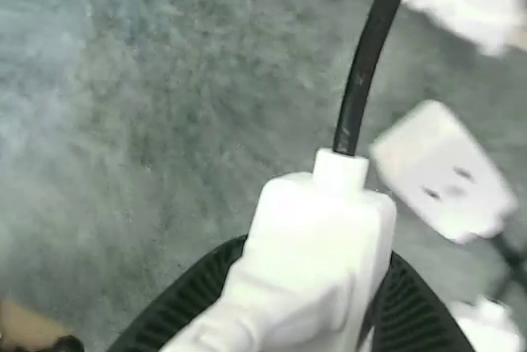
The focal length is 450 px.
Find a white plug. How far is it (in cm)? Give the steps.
Position in the image: (430, 160)
Endpoints: (411, 208), (480, 147)
Size in the image = sqrt((480 - 411)^2 + (208 - 147)^2) = 92 px
True size ≈ 3.2 cm
Depth = focal length * true size / size in the image = 450 * 3.2 / 92 = 15.7 cm
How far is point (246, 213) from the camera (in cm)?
19.6
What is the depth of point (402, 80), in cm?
17.2
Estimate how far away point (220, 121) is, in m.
0.180
